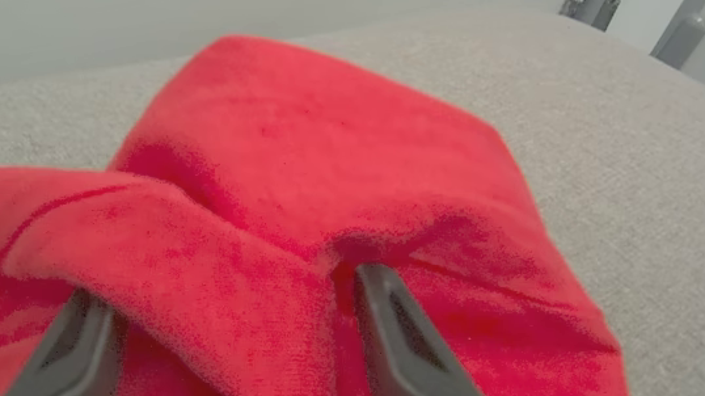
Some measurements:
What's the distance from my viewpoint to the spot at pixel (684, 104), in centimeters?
44.6 centimeters
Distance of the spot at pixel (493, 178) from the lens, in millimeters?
120 millimeters
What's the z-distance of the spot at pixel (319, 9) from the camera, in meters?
0.784 meters
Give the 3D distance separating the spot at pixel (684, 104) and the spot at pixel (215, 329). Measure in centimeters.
43.3 centimeters
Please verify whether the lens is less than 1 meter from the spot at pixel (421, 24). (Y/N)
Y
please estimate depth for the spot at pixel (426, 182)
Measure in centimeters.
11.2 centimeters
